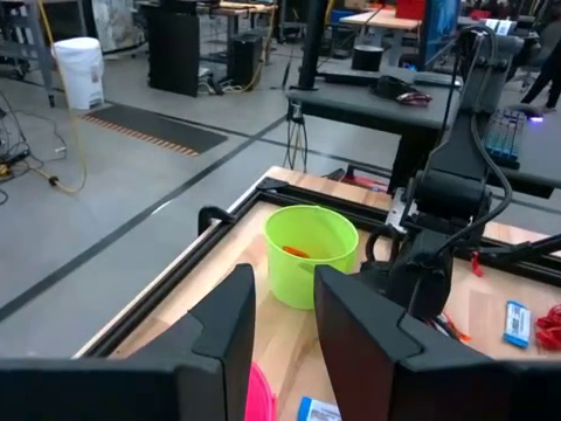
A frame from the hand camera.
Q: Please report the distance between the lens and the white bucket near (78, 70).
A: 11.6 feet from the camera.
Q: How much more distant from the viewpoint is the surface at (347, 151) than the surface at (530, 116)?
A: by 6.6 feet
Q: Measure the white bucket near (78, 70) to the surface at (235, 281), straight line.
A: Somewhere around 13.7 feet.
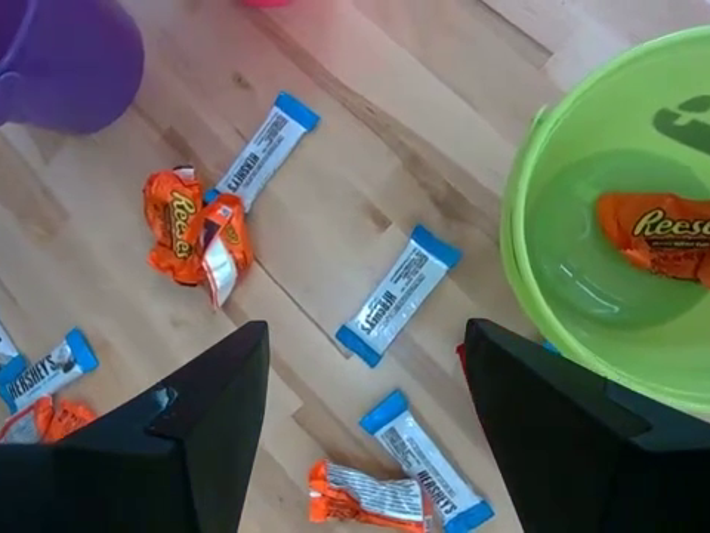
Q: Please report the distance between the lens and the surface at (159, 85).
A: 1.2 feet from the camera.
Q: How much more distant from the viewpoint is the surface at (124, 308) than the orange candy near (682, 236)?
A: by 0.3 feet
Q: Measure the orange candy near (682, 236) to the surface at (306, 58), straight line.
A: Somewhere around 0.8 feet.
